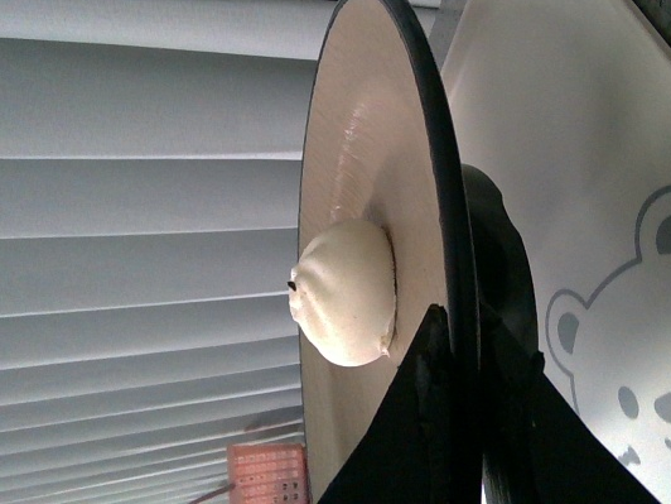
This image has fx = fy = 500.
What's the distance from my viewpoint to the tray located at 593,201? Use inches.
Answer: 7.1in
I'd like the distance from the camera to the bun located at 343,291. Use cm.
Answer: 17.4cm
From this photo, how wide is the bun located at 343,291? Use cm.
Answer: 4.1cm
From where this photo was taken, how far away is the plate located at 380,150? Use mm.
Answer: 187mm
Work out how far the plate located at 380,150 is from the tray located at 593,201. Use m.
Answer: 0.079m
